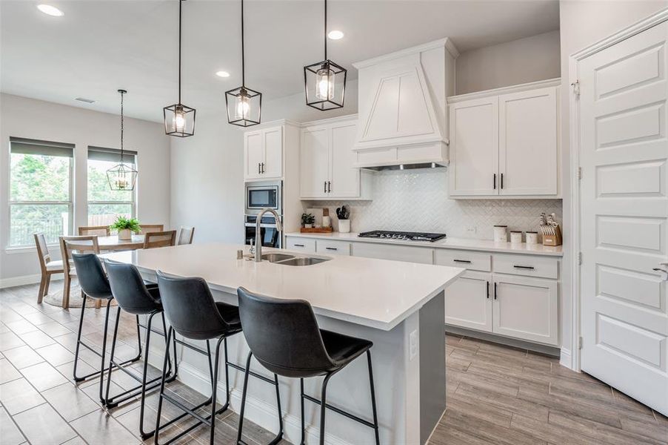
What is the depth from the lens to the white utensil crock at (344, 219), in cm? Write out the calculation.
Edges: (342, 205), (344, 233)
Real size across the view ≈ 37.7 cm
Size in pixels = √((344 - 342)² + (233 - 205)²) = 28 px
Focal length ≈ 350 px
Depth = focal length · real size / size in pixels = 350 · 37.7 / 28 = 471.3 cm
